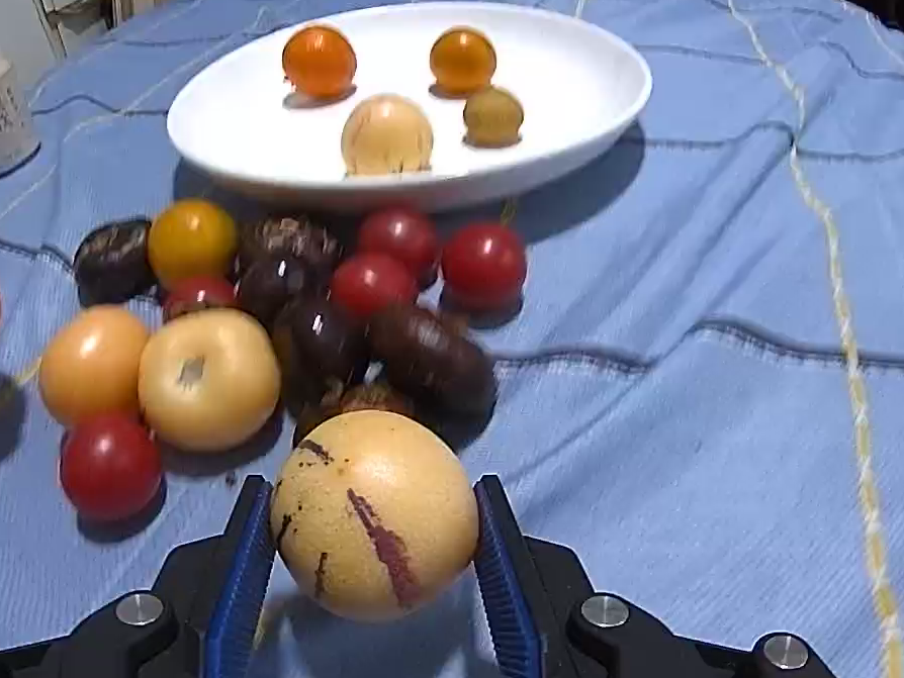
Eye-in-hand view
- For my lab report, what is the width of the melon? In centimetres, please. Round it.
- 4 cm.
